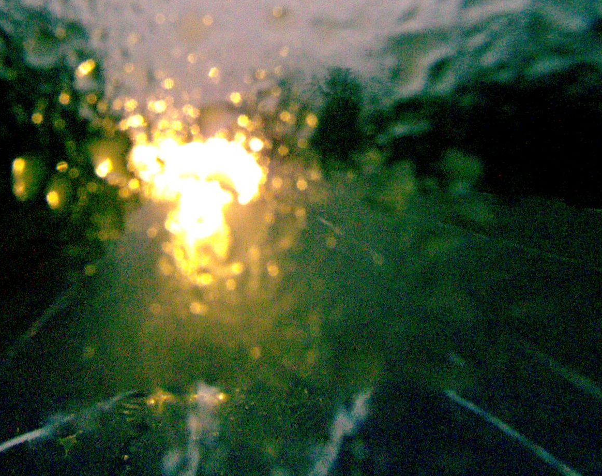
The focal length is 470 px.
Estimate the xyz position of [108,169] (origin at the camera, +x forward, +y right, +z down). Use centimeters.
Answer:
(2510, -1093, -368)

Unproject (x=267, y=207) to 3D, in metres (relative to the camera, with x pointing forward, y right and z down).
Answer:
(12.31, -0.92, -0.78)

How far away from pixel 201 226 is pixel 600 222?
7512 millimetres

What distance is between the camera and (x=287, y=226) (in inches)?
380

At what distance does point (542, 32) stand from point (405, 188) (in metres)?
28.1

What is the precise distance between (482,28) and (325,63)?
24.9 metres

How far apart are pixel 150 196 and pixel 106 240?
7873 millimetres

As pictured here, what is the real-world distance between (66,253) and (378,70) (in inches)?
1862

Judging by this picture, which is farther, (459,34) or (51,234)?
(459,34)

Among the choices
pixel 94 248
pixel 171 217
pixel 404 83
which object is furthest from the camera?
pixel 404 83

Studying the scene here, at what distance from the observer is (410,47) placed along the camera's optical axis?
4814 cm

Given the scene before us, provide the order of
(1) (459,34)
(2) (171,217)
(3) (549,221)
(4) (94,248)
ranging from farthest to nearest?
1. (1) (459,34)
2. (2) (171,217)
3. (3) (549,221)
4. (4) (94,248)

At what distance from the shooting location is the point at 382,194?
15150 mm

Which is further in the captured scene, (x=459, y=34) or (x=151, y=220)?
(x=459, y=34)

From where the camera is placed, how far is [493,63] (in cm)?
3321

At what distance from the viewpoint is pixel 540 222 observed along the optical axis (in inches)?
399

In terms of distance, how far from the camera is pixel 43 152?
16.9m

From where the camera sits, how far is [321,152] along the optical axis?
136 feet

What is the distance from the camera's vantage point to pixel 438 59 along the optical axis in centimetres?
4069

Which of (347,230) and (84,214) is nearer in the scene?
(347,230)

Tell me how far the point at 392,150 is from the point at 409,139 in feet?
5.77

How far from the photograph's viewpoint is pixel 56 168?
2010 cm

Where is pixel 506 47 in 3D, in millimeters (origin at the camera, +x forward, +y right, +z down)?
(39623, 16227, -15413)
